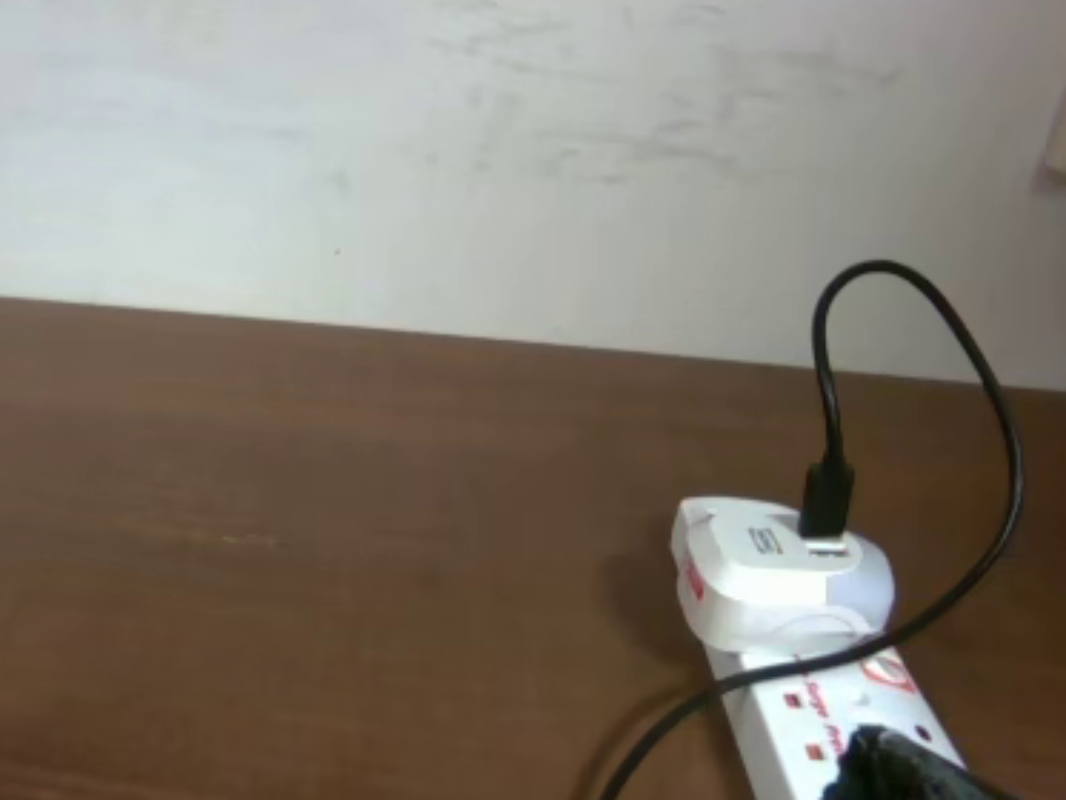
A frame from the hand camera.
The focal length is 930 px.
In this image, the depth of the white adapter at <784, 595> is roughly 32 centimetres.
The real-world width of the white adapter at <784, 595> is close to 7 centimetres.
